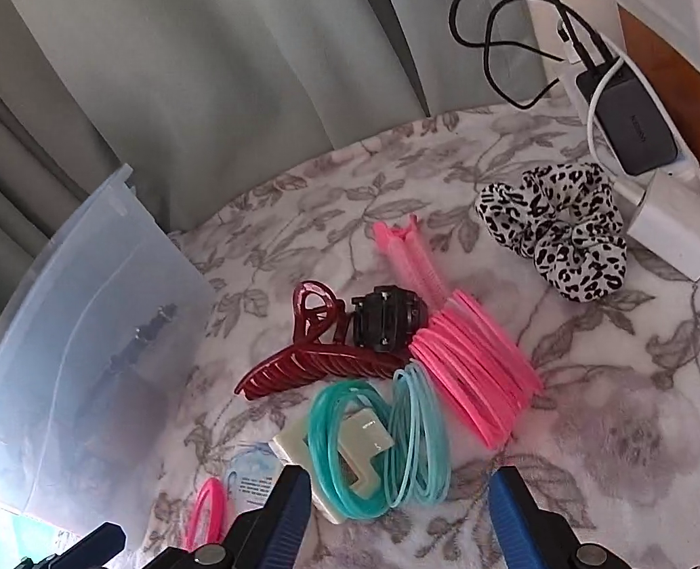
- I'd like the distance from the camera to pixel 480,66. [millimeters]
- 371 mm.
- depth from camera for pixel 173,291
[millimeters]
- 362 mm.
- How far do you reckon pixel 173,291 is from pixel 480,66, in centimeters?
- 36.7 cm.
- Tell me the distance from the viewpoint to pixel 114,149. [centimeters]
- 48.2 cm.
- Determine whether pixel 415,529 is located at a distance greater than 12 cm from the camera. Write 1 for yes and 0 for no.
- 1
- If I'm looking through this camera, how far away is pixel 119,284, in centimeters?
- 30.3 cm.
